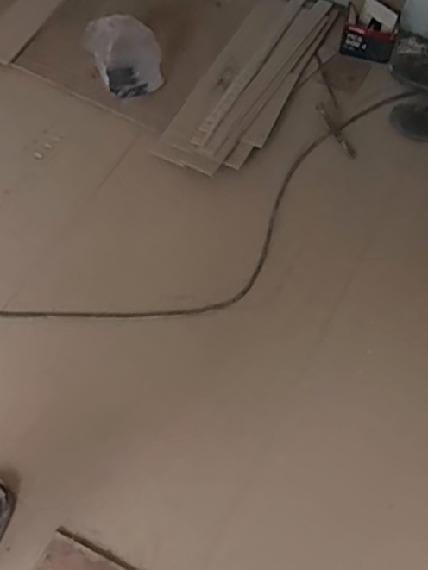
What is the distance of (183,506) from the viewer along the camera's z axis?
1.056 m

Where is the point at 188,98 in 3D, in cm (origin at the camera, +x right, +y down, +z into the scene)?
(-6.0, -44.3, 144.4)

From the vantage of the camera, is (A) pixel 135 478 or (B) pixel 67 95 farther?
(B) pixel 67 95

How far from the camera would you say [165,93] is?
1458 mm

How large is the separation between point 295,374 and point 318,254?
10.68 inches

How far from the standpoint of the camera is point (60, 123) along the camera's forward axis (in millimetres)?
1453

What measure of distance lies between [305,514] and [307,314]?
0.392m

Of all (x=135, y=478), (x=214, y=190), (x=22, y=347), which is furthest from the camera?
(x=214, y=190)

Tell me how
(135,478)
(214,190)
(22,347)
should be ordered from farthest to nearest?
(214,190)
(22,347)
(135,478)

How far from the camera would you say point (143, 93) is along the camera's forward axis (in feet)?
4.793

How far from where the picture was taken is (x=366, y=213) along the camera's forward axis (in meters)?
1.331

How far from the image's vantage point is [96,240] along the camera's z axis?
4.392ft

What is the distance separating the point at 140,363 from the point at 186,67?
74.0 cm

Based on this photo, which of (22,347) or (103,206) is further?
(103,206)

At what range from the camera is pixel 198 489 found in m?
1.070

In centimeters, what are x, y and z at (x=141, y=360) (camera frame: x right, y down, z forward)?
(-14.5, 15.2, 121.0)

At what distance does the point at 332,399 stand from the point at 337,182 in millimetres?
502

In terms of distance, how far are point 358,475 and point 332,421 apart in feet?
0.361

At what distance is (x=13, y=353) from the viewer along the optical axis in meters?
1.226

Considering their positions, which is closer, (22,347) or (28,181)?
(22,347)

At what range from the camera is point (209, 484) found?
107.5 cm

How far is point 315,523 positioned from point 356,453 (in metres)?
0.151

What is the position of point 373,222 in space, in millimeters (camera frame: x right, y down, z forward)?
(354, -140, 1323)
